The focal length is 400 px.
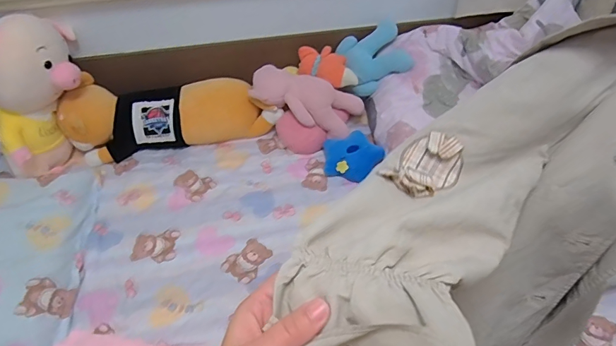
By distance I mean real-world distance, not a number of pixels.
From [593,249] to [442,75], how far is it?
94.0cm

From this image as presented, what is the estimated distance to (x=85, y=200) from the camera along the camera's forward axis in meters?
1.143

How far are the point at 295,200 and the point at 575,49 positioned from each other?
832 mm

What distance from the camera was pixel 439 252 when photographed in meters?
0.285

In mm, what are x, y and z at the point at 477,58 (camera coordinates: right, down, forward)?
(505, -339, 1187)

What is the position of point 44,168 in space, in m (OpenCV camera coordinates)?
(-0.779, -0.014, 1.181)

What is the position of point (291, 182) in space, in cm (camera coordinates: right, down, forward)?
(-4.8, 2.8, 115.5)

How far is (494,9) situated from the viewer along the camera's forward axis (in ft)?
4.282

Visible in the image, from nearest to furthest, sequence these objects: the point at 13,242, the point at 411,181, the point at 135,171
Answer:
the point at 411,181 → the point at 13,242 → the point at 135,171

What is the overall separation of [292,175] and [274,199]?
9.6 cm

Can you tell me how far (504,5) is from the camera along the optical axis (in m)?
1.287

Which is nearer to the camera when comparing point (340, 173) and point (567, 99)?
point (567, 99)

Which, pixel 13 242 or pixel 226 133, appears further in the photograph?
pixel 226 133

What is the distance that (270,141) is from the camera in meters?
1.290

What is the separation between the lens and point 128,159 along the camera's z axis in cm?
126.8

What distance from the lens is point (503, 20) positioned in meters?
1.298

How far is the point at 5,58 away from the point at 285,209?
80.6 centimetres

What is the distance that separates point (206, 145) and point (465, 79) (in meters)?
0.852

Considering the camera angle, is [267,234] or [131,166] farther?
[131,166]

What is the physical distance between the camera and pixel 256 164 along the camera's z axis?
1216 millimetres

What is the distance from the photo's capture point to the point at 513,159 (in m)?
0.400

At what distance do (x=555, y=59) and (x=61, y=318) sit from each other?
1067mm

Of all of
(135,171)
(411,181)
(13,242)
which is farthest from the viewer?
(135,171)
